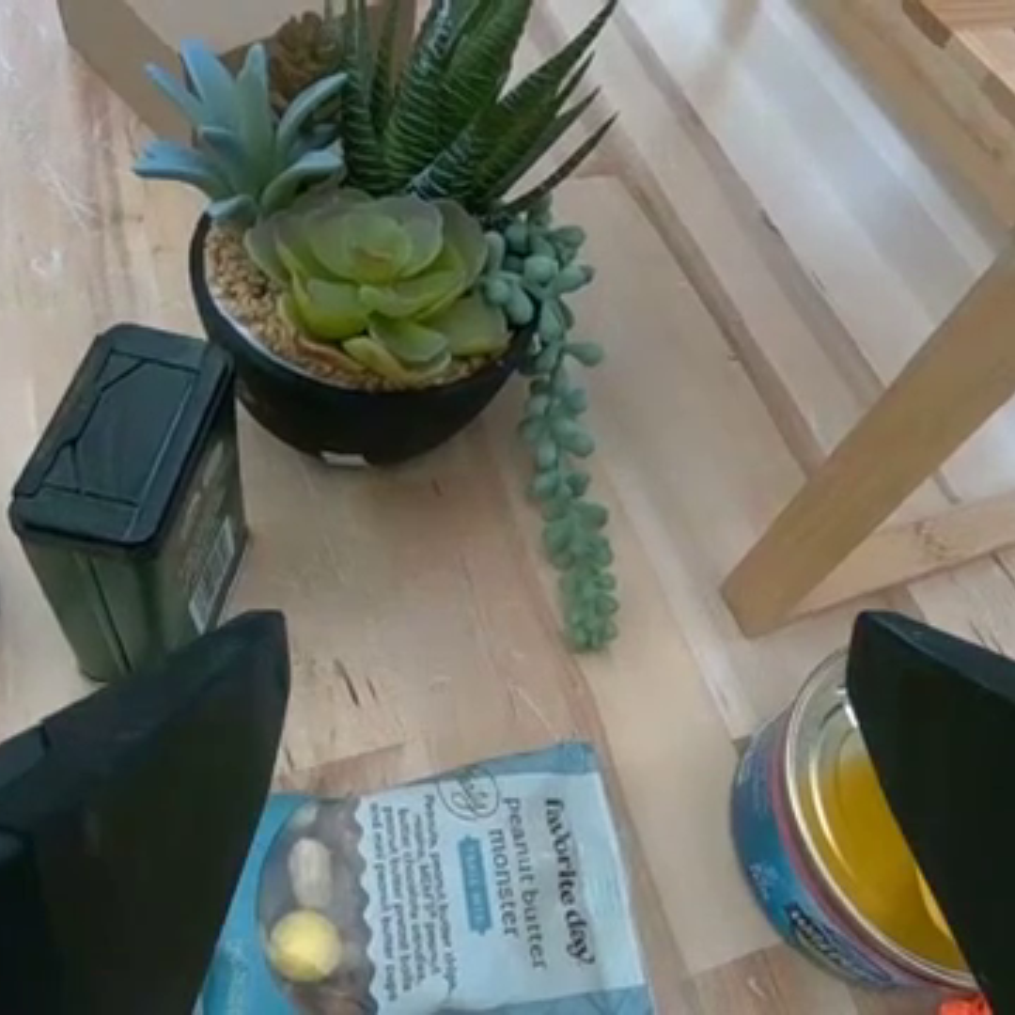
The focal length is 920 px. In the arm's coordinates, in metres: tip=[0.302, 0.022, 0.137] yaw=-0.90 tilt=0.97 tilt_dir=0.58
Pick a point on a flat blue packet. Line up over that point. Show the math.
Flat blue packet: pixel (438, 903)
Going straight down, the gripper lands at: (460, 893)
Offset right in the image ~ -0.005 m
Offset up in the image ~ -0.003 m
Image right, in the arm's axes = (cos(yaw), sin(yaw)) = (cos(-0.90), sin(-0.90)) = (0.622, -0.783)
Image up, in the arm's axes = (-sin(yaw), cos(yaw)) = (0.783, 0.622)
Move = offset right * image right + offset up * image up = -0.005 * (0.622, -0.783) + (-0.003) * (0.783, 0.622) = (-0.005, 0.002) m
Target = tip + move = (0.302, 0.022) + (-0.005, 0.002) = (0.297, 0.024) m
Distance to move = sqrt((-0.005)**2 + 0.002**2) = 0.005 m
Lined up to begin with (within 0.02 m)? 0.005 < 0.02, so yes
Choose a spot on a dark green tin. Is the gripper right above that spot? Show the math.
Dark green tin: pixel (131, 494)
Going straight down, the gripper lands at: (460, 893)
Offset right in the image ~ -0.078 m
Offset up in the image ~ 0.062 m
Image right, in the arm's axes = (cos(yaw), sin(yaw)) = (cos(-0.90), sin(-0.90)) = (0.622, -0.783)
Image up, in the arm's axes = (-sin(yaw), cos(yaw)) = (0.783, 0.622)
Move = offset right * image right + offset up * image up = -0.078 * (0.622, -0.783) + 0.062 * (0.783, 0.622) = (0.000, 0.100) m
Target = tip + move = (0.302, 0.022) + (0.000, 0.100) = (0.302, 0.122) m
Distance to move = sqrt(0.000**2 + 0.100**2) = 0.100 m
Lined up (within 0.02 m)? 0.100 >= 0.02, so no
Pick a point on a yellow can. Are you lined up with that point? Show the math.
Yellow can: pixel (852, 844)
Going straight down, the gripper lands at: (460, 893)
Offset right in the image ~ 0.094 m
Offset up in the image ~ 0.011 m
Image right, in the arm's axes = (cos(yaw), sin(yaw)) = (cos(-0.90), sin(-0.90)) = (0.622, -0.783)
Image up, in the arm's axes = (-sin(yaw), cos(yaw)) = (0.783, 0.622)
Move = offset right * image right + offset up * image up = 0.094 * (0.622, -0.783) + 0.011 * (0.783, 0.622) = (0.067, -0.067) m
Target = tip + move = (0.302, 0.022) + (0.067, -0.067) = (0.369, -0.045) m
Distance to move = sqrt(0.067**2 + (-0.067)**2) = 0.095 m
Lined up (within 0.02 m)? 0.095 >= 0.02, so no
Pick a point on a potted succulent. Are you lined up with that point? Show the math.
Potted succulent: pixel (370, 241)
Going straight down, the gripper lands at: (460, 893)
Offset right in the image ~ -0.035 m
Offset up in the image ~ 0.149 m
Image right, in the arm's axes = (cos(yaw), sin(yaw)) = (cos(-0.90), sin(-0.90)) = (0.622, -0.783)
Image up, in the arm's axes = (-sin(yaw), cos(yaw)) = (0.783, 0.622)
Move = offset right * image right + offset up * image up = -0.035 * (0.622, -0.783) + 0.149 * (0.783, 0.622) = (0.095, 0.120) m
Target = tip + move = (0.302, 0.022) + (0.095, 0.120) = (0.397, 0.142) m
Distance to move = sqrt(0.095**2 + 0.120**2) = 0.153 m
Lined up (within 0.02 m)? 0.153 >= 0.02, so no
